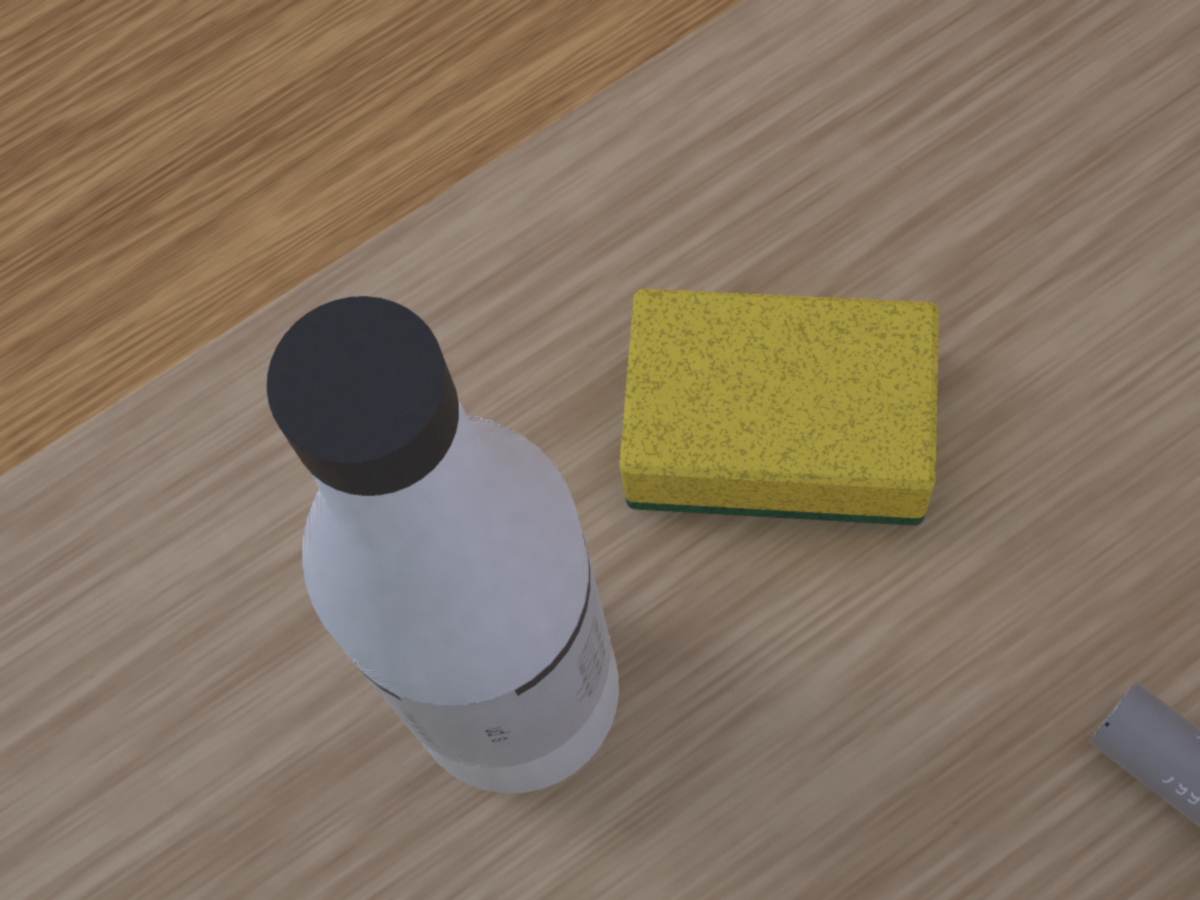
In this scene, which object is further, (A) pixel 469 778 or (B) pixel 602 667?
(A) pixel 469 778

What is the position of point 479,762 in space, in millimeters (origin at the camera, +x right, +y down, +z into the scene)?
(-31, 80, 465)

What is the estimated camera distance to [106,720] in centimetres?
52.4

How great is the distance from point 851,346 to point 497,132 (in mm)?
799

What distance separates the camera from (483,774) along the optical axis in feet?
1.586

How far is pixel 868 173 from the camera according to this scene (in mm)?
568

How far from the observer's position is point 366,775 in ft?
1.685

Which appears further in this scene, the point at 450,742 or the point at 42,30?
the point at 42,30

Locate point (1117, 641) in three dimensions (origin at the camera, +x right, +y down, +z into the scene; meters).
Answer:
(0.145, 0.054, 0.512)

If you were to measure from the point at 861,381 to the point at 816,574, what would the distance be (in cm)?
5.9

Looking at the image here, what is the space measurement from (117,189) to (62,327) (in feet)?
0.357

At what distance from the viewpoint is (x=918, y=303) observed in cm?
51.5

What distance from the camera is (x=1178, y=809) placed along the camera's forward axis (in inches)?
19.08

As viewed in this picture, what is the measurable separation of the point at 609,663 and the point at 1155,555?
16.3 centimetres

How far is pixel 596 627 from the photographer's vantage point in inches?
17.21

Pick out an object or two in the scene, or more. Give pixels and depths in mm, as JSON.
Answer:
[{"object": "bottle", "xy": [443, 552], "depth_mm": 347}]

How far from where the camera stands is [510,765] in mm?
470

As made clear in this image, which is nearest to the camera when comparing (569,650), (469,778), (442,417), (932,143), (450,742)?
(442,417)
